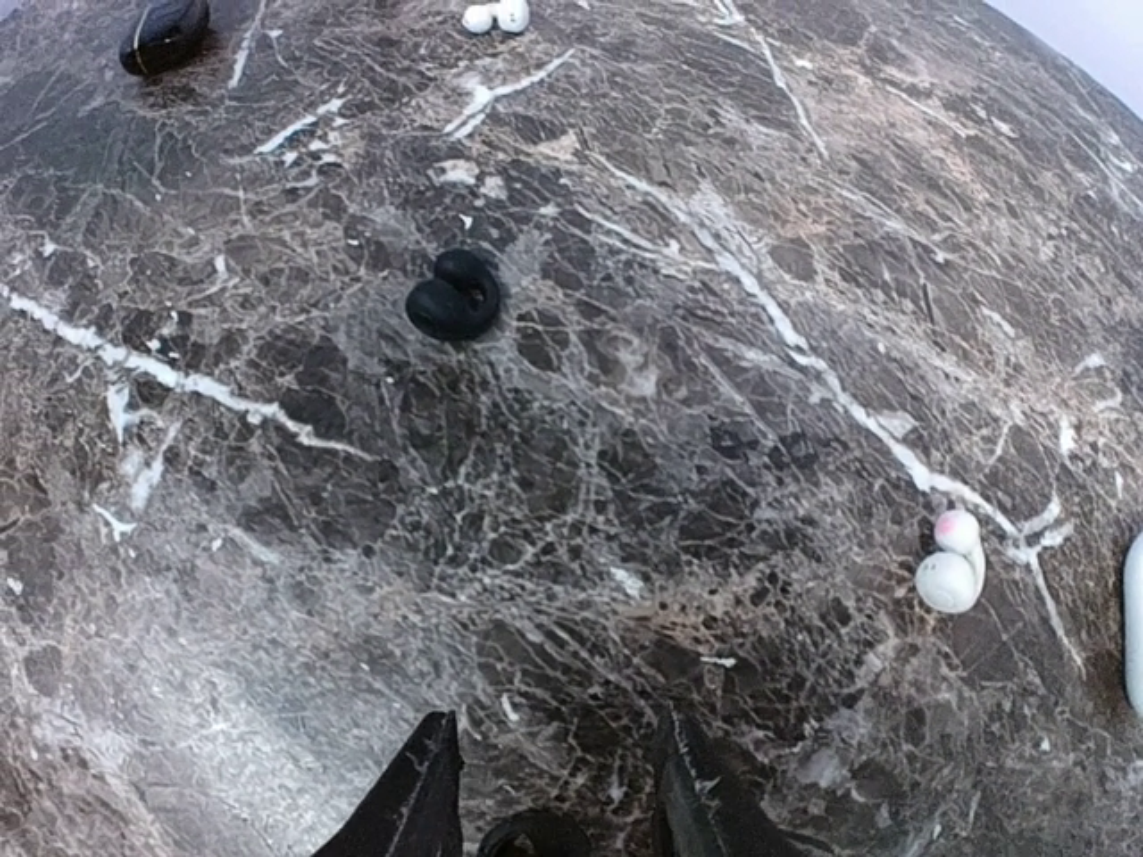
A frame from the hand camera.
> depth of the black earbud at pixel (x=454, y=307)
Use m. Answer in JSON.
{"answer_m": 0.157}
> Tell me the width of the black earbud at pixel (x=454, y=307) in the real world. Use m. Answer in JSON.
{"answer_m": 0.021}
